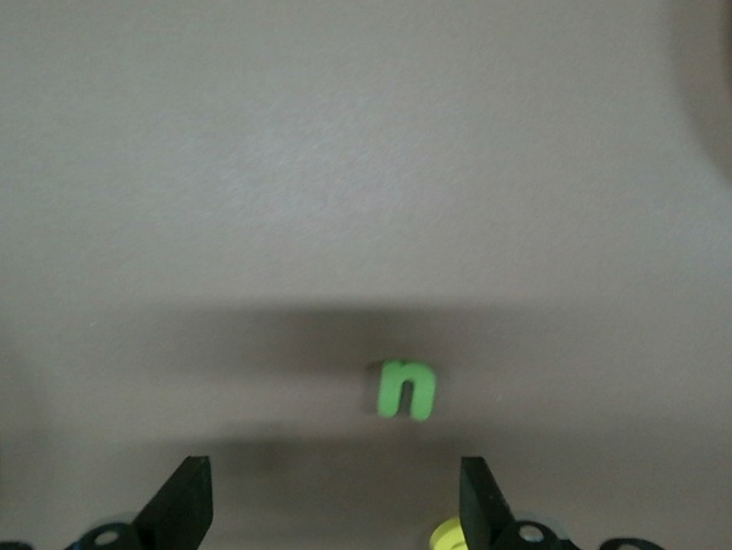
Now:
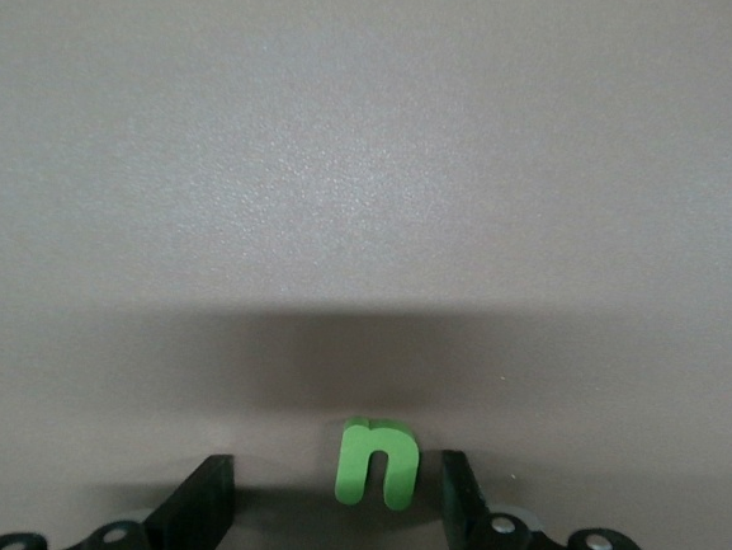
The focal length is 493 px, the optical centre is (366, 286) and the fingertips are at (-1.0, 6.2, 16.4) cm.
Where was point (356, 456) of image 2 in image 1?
[392, 384]
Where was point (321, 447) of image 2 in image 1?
[366, 379]
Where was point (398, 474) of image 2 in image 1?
[422, 395]
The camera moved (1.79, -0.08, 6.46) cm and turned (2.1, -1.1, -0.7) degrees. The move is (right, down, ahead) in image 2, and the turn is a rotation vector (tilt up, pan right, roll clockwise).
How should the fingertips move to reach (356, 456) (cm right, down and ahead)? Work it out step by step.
Match in image 1: (392, 384)
Lens distortion: small
With the camera's turn undone = (392, 384) rotated by (-2.1, 1.1, 0.7) degrees = (400, 403)
Disparity in y = 403 - 456 = -53 px
Pixels from centre = 403 - 286 = 117 px
Depth = (focal length * move down - pixels from centre * move ahead) / disparity = (493 * (-0.08) - 117 * 6.46) / (-53) = (-39.44 - 755.82) / (-53) = -795.26 / (-53) = 15.0 cm
Right of the camera = (x - centre x) * depth / focal length = (356 - 366) * 15.0 / 493 = -0.3 cm
Down from the camera = (y - centre y) * depth / focal length = (456 - 286) * 15.0 / 493 = 5.2 cm
From the fingertips = (right, down, depth) - fingertips = (-0.3, 5.2, 15.0) - (-1.0, 6.2, 16.4) = (0.7, -1.0, -1.4) cm
Between the fingers? maybe
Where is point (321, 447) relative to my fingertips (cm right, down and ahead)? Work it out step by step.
Match in image 1: (366, 379)
Lens distortion: small
With the camera's turn undone = (366, 379) rotated by (-2.1, 1.1, 0.7) degrees = (374, 398)
Disparity in x = 374 - 321 = 53 px
Pixels from centre = 374 - 366 = 8 px
Depth = (focal length * move right - pixels from centre * move ahead) / disparity = (493 * 1.79 - 8 * 6.46) / 53 = (882.47 - 51.68) / 53 = 830.79 / 53 = 15.7 cm
Right of the camera = (x - centre x) * depth / focal length = (321 - 366) * 15.7 / 493 = -1.4 cm
Down from the camera = (y - centre y) * depth / focal length = (447 - 286) * 15.7 / 493 = 5.1 cm
From the fingertips = (right, down, depth) - fingertips = (-1.4, 5.1, 15.7) - (-1.0, 6.2, 16.4) = (-0.4, -1.1, -0.7) cm
Between the fingers? maybe
